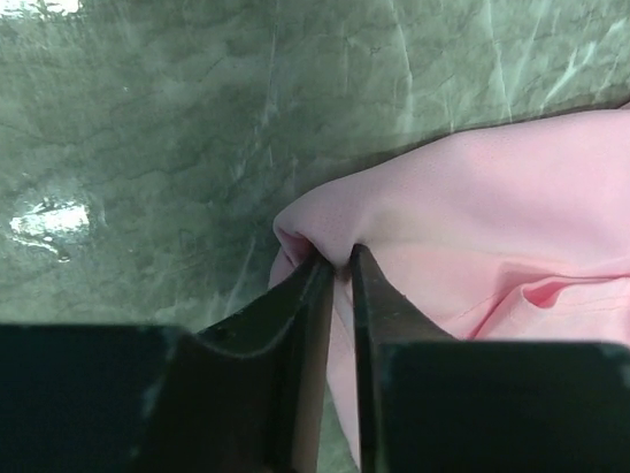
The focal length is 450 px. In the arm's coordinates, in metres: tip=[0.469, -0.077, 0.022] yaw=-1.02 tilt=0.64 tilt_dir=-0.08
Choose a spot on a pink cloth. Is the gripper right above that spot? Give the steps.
Pink cloth: pixel (577, 226)
Spot straight below the gripper: (342, 253)
Offset right in the image ≈ 0.104 m
Offset up in the image ≈ -0.006 m, after correcting for the viewing angle (in raw pixels, the point is above the landing spot)
Image right, in the arm's axes = (cos(yaw), sin(yaw)) = (cos(-1.02), sin(-1.02)) = (0.523, -0.852)
Image up, in the arm's axes = (-sin(yaw), cos(yaw)) = (0.852, 0.523)
Move = offset right × image right + offset up × image up = 0.104 × (0.523, -0.852) + (-0.006) × (0.852, 0.523) = (0.049, -0.092) m
Goal = tip + move = (0.469, -0.077) + (0.049, -0.092) = (0.518, -0.169) m
Distance to move = √(0.049² + (-0.092)²) = 0.104 m
Lined up (within 0.02 m)? 0.104 ≥ 0.02, so no
